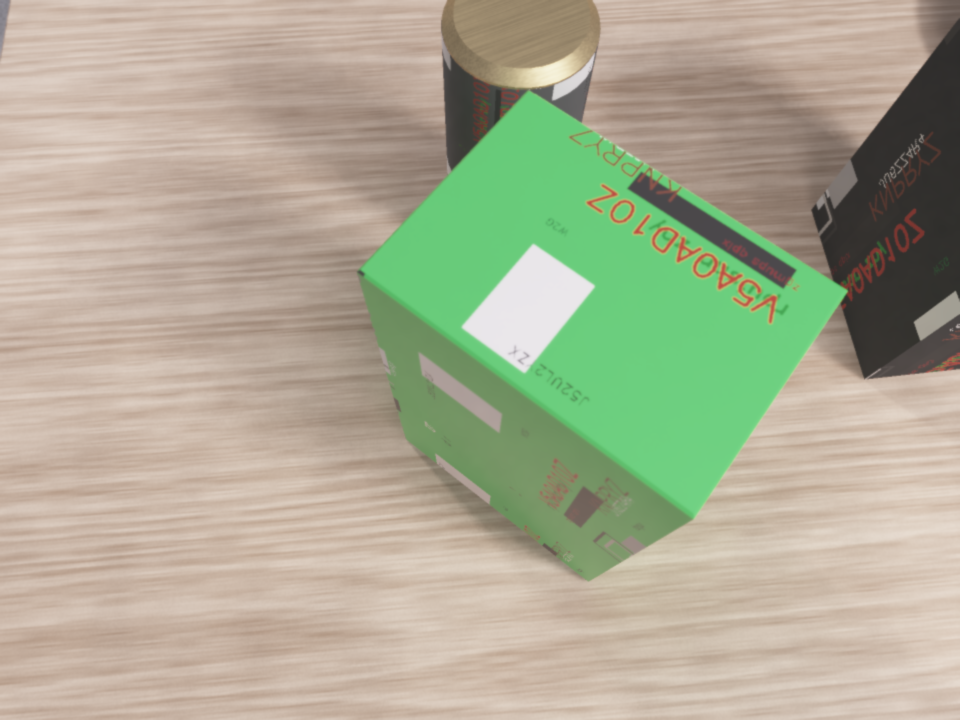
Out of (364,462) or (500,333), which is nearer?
(500,333)

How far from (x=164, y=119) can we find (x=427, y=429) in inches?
9.23

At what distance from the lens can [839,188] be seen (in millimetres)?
353

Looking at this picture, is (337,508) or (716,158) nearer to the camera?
(337,508)

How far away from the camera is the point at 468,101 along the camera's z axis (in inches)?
10.27

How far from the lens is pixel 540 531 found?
0.298m

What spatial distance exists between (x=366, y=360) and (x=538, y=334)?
180mm

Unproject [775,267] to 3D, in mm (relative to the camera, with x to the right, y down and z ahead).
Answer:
(73, -23, 190)

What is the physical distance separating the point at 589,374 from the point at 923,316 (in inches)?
7.66

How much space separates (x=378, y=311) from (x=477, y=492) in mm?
140

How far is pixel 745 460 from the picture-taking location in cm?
33.6

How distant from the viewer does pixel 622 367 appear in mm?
180

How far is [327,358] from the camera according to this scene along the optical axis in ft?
1.148

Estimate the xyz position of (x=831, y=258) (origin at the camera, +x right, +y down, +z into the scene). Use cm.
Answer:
(16.8, -4.8, 36.6)

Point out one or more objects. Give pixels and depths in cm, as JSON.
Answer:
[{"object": "box", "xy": [584, 335], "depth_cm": 18.3}]

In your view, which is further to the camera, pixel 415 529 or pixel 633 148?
pixel 633 148

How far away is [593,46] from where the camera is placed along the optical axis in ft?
0.821

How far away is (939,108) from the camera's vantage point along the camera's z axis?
0.921 ft
